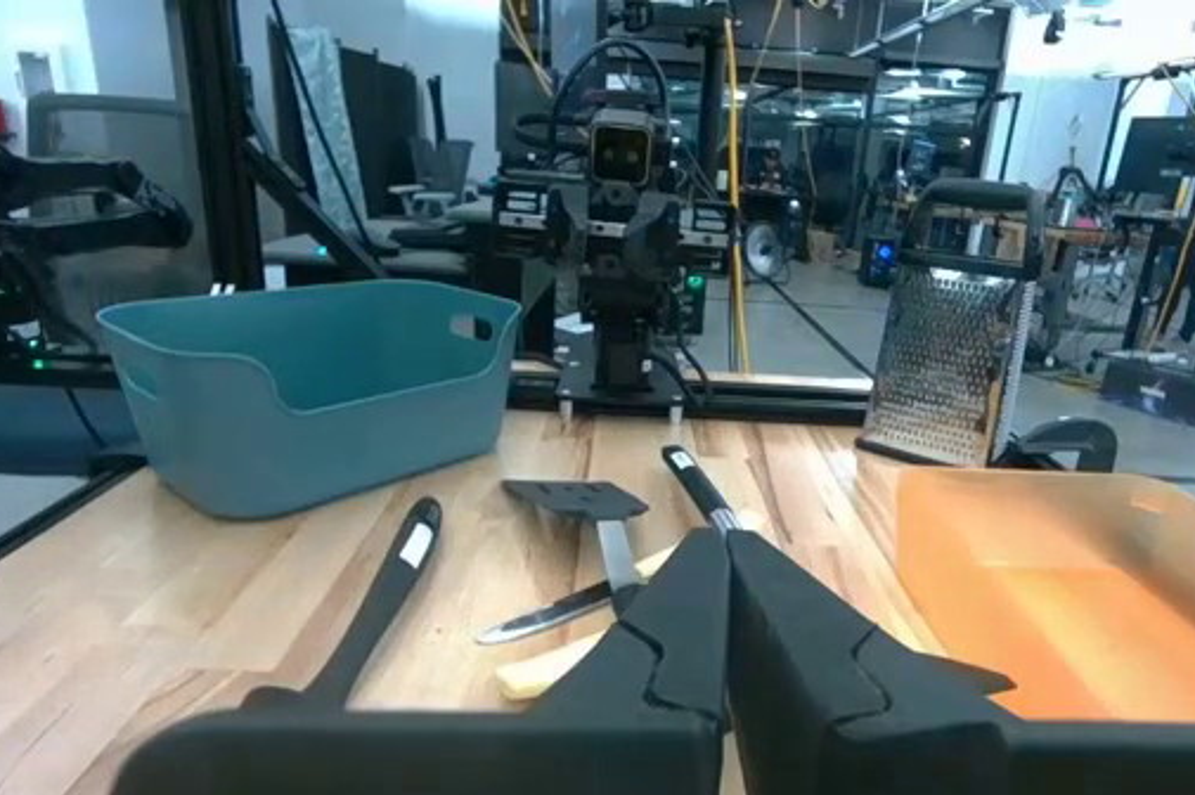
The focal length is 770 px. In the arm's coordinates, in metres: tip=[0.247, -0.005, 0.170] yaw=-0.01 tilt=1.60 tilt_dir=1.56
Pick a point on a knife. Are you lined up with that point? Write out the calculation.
Knife: pixel (370, 628)
Spot straight below the gripper: below the image
Gap right in the image ≈ -0.145 m
Gap up in the image ≈ 0.236 m
Image right, in the arm's axes = (cos(yaw), sin(yaw)) = (cos(-0.01), sin(-0.01)) = (1.000, -0.010)
Image up, in the arm's axes = (-sin(yaw), cos(yaw)) = (0.010, 1.000)
Move = gap right × image right + gap up × image up = -0.145 × (1.000, -0.010) + 0.236 × (0.010, 1.000) = (-0.143, 0.237) m
Goal = tip + move = (0.247, -0.005) + (-0.143, 0.237) = (0.104, 0.232) m
Distance to move = √((-0.143)² + 0.237²) = 0.277 m
Lined up (within 0.02 m)? 0.277 ≥ 0.02, so no
